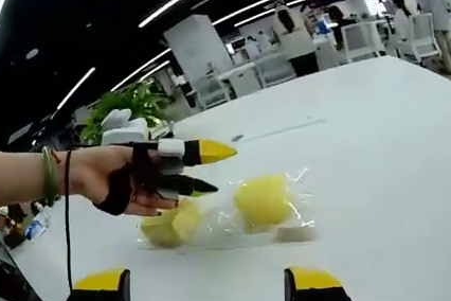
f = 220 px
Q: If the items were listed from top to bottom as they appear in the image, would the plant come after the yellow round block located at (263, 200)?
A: No.
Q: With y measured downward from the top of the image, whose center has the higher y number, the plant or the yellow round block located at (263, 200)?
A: The yellow round block.
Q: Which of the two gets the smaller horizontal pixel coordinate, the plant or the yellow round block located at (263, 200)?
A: The plant.
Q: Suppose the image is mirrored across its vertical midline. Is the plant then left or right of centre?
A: Right.
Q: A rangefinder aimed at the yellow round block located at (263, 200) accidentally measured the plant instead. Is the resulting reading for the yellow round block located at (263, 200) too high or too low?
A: Too high.
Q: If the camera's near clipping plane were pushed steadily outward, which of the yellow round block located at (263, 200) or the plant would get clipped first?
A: The yellow round block.
